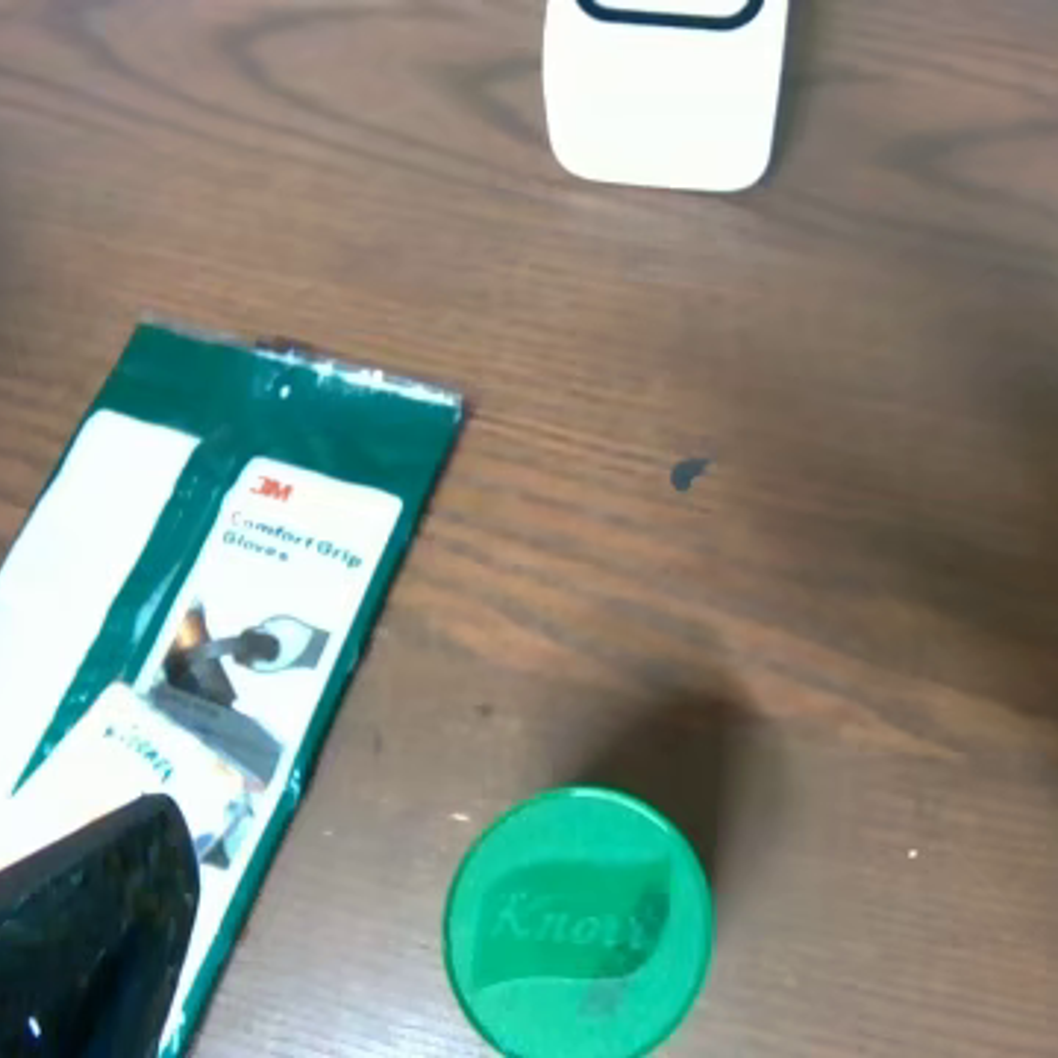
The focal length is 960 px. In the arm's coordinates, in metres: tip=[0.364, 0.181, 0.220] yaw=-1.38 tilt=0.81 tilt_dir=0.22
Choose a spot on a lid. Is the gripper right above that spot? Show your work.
Lid: at (577, 921)
Going straight down, the gripper lands at: (678, 894)
Error right in the picture ≈ -0.024 m
Error up in the picture ≈ -0.007 m
Picture right, in the arm's axes = (cos(yaw), sin(yaw)) = (cos(-1.38), sin(-1.38)) = (0.190, -0.982)
Picture up, in the arm's axes = (-sin(yaw), cos(yaw)) = (0.982, 0.190)
Move = error right × picture right + error up × picture up = -0.024 × (0.190, -0.982) + (-0.007) × (0.982, 0.190) = (-0.011, 0.022) m
Goal = tip + move = (0.364, 0.181) + (-0.011, 0.022) = (0.353, 0.203) m
Distance to move = √((-0.011)² + 0.022²) = 0.025 m
Lined up (within 0.02 m)? 0.025 ≥ 0.02, so no
